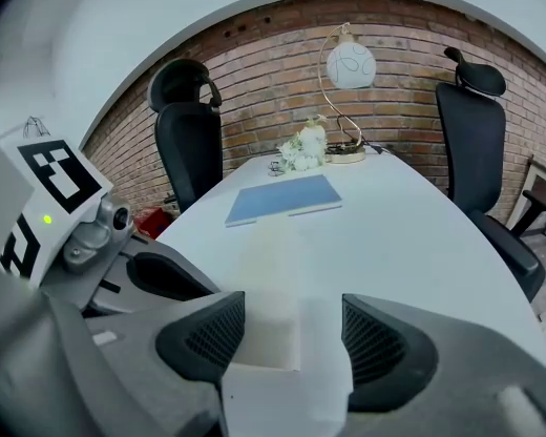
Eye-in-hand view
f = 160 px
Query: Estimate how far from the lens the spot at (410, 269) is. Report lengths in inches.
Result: roughly 5.2 inches
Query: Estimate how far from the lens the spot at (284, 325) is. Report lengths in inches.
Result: roughly 5.1 inches
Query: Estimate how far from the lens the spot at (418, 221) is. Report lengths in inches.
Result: roughly 7.1 inches
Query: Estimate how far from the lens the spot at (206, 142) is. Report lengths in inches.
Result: roughly 20.8 inches
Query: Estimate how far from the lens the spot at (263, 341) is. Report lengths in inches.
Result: roughly 4.8 inches
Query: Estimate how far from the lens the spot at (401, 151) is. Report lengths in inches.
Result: roughly 22.4 inches
